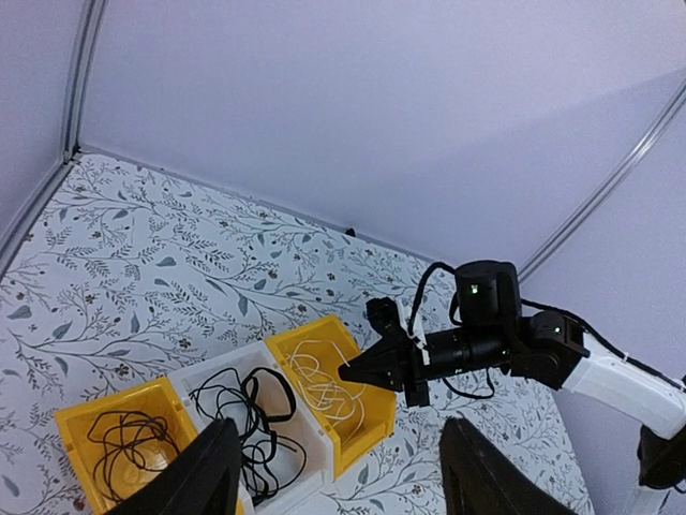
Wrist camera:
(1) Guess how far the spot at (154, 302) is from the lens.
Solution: 44.3 cm.
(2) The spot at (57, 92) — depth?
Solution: 43.6 cm.
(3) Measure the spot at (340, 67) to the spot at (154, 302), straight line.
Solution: 46.9 cm.
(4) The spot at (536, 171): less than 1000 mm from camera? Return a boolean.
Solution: True
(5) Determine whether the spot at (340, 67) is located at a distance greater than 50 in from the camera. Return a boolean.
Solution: False
